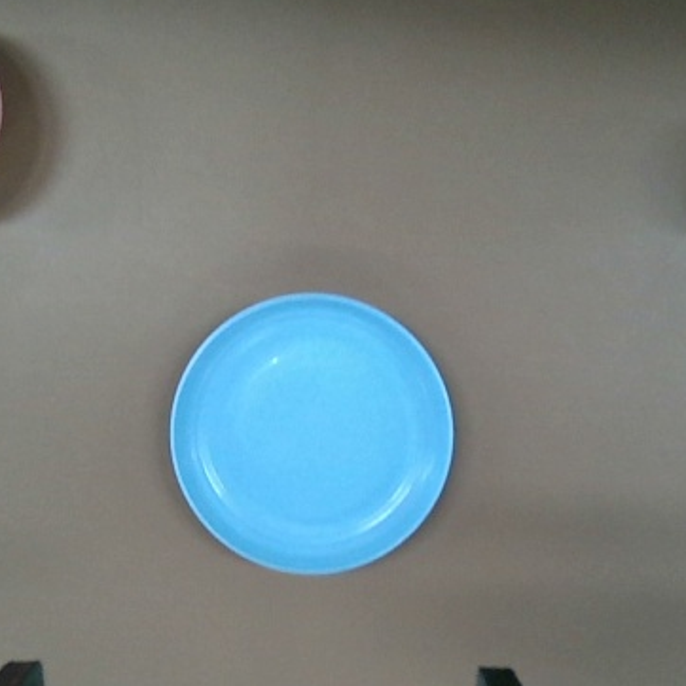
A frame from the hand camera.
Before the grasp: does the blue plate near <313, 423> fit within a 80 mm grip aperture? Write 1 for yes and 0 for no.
0

